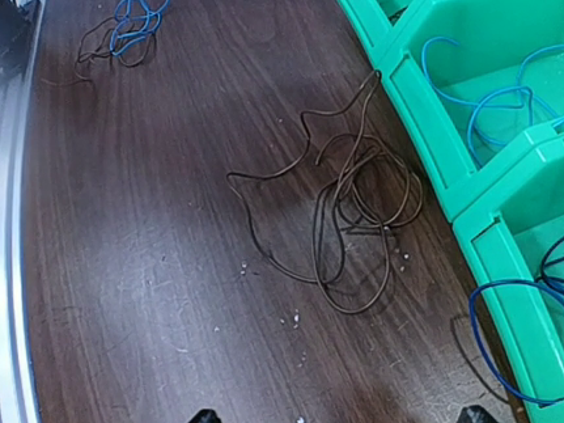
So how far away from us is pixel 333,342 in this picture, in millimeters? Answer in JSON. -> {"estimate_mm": 238}
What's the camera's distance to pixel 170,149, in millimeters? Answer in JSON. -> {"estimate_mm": 339}
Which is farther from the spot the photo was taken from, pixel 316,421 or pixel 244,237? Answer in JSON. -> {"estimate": "pixel 244,237"}
